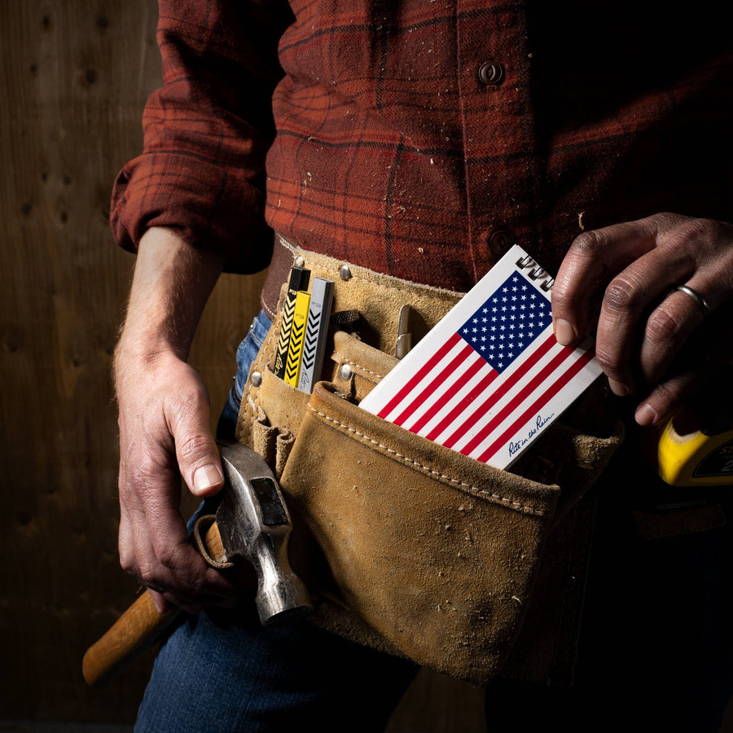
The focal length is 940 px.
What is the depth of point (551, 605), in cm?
53.4
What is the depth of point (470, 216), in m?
0.51
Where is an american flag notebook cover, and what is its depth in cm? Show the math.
Location: (489, 369)
Endpoints: (415, 432), (550, 313)
Span in pixels = √((550 - 415)² + (432 - 313)²) = 180 px
Real span ≈ 9.5 cm
Depth = focal length · real span / span in pixels = 940 · 9.5 / 180 = 49.6 cm
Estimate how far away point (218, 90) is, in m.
0.67
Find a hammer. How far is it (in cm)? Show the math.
Location: (223, 542)
Endpoints: (96, 686), (284, 503)
Span in pixels = √((284 - 96)² + (686 - 503)²) = 262 px
Real span ≈ 14.8 cm
Depth = focal length · real span / span in pixels = 940 · 14.8 / 262 = 53.1 cm
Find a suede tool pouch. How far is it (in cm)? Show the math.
Location: (403, 522)
Endpoints: (256, 366), (517, 629)
Span in pixels = √((517 - 256)² + (629 - 366)²) = 371 px
Real span ≈ 20.0 cm
Depth = focal length · real span / span in pixels = 940 · 20.0 / 371 = 50.7 cm
